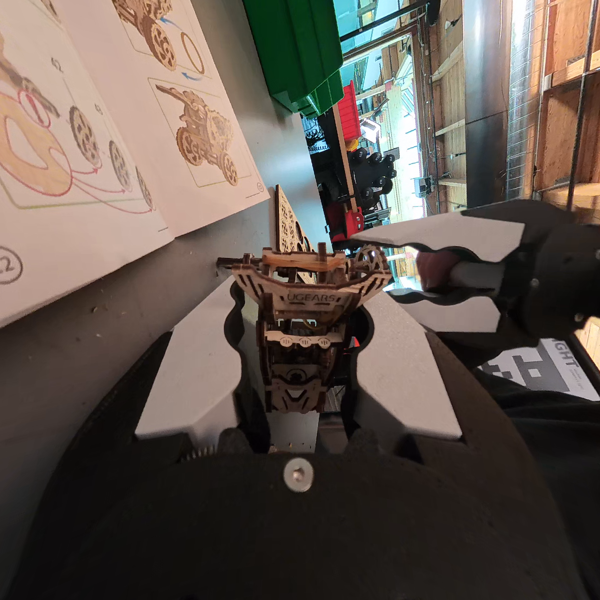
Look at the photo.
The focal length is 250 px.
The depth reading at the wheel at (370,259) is 12.1 cm.
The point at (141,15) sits 10.7 cm from the camera.
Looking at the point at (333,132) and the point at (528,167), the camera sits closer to the point at (333,132).
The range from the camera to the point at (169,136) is 11.3 cm.
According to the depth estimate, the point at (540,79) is 264.9 cm from the camera.
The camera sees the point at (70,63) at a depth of 7.0 cm.
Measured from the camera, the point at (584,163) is 293.0 cm away.
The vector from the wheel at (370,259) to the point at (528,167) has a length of 417.3 cm.
